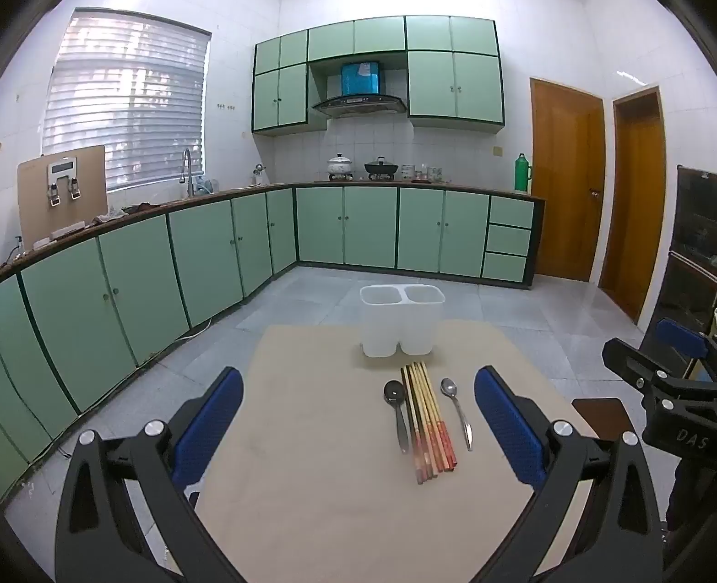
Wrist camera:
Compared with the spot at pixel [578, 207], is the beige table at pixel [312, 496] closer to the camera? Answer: Yes.
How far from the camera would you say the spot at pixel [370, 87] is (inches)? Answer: It's roughly 81.2 inches from the lens.
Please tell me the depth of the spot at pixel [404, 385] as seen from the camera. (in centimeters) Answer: Roughly 45.5 centimeters.
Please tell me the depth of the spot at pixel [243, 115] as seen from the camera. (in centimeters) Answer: Looks like 220.4 centimeters.
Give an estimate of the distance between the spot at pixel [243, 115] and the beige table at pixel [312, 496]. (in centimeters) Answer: Somewhere around 296.8 centimeters.
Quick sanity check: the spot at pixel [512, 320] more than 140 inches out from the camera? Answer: No.
